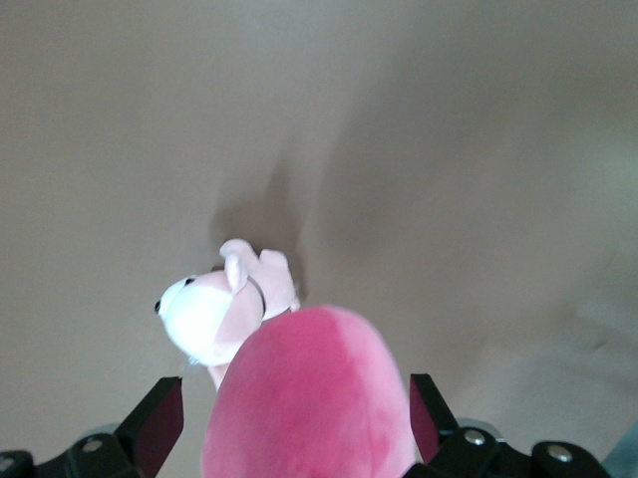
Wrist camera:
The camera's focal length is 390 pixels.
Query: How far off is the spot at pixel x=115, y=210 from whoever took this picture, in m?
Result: Close to 0.521 metres.
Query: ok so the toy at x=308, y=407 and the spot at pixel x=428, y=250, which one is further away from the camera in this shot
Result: I think the spot at pixel x=428, y=250.
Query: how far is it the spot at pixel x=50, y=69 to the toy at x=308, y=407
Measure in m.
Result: 0.497 metres or so.
